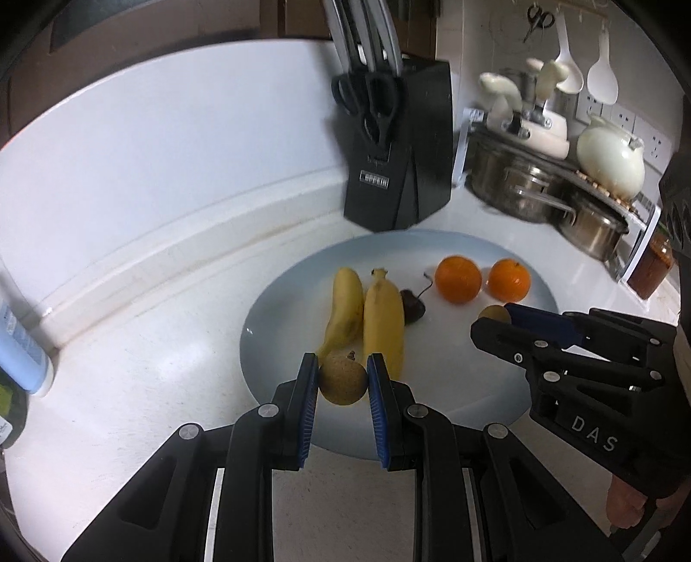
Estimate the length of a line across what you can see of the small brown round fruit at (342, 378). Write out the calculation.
True size: about 2.4 cm
Edges: (339, 355), (346, 405)
Size in pixels = sqrt((346 - 339)^2 + (405 - 355)^2) = 50 px
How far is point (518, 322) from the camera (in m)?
0.138
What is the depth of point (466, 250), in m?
0.289
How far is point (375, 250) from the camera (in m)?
0.280
